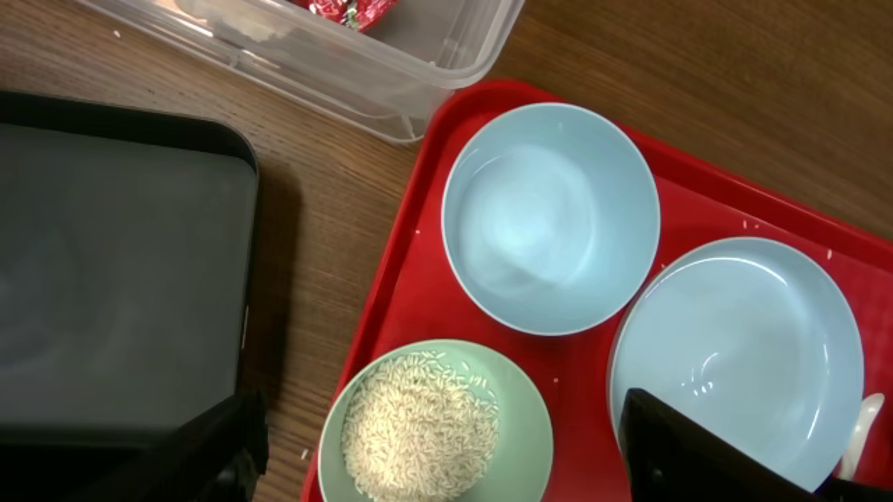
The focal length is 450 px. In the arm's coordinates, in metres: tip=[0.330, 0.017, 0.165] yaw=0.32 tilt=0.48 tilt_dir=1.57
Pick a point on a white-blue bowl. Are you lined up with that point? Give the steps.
White-blue bowl: at (550, 223)
Where the gripper would land: (397, 310)
Gap right in the picture ≈ 0.093 m
Gap up in the picture ≈ 0.052 m
Picture right, in the arm's axes = (cos(yaw), sin(yaw)) = (cos(0.32), sin(0.32)) = (0.949, 0.315)
Picture up, in the arm's axes = (-sin(yaw), cos(yaw)) = (-0.315, 0.949)
Move = gap right * picture right + gap up * picture up = 0.093 * (0.949, 0.315) + 0.052 * (-0.315, 0.949) = (0.072, 0.079) m
Goal = tip + move = (0.330, 0.017) + (0.072, 0.079) = (0.402, 0.096) m
Length of the move = sqrt(0.072^2 + 0.079^2) = 0.107 m
Lined up (within 0.02 m)? 0.107 >= 0.02, so no
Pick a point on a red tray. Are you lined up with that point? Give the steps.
Red tray: at (715, 207)
Where the gripper would land: (397, 310)
Gap right in the picture ≈ 0.210 m
Gap up in the picture ≈ 0.066 m
Picture right, in the arm's axes = (cos(yaw), sin(yaw)) = (cos(0.32), sin(0.32)) = (0.949, 0.315)
Picture up, in the arm's axes = (-sin(yaw), cos(yaw)) = (-0.315, 0.949)
Move = gap right * picture right + gap up * picture up = 0.210 * (0.949, 0.315) + 0.066 * (-0.315, 0.949) = (0.178, 0.129) m
Goal = tip + move = (0.330, 0.017) + (0.178, 0.129) = (0.508, 0.146) m
Length of the move = sqrt(0.178^2 + 0.129^2) = 0.220 m
Lined up (within 0.02 m)? 0.220 >= 0.02, so no
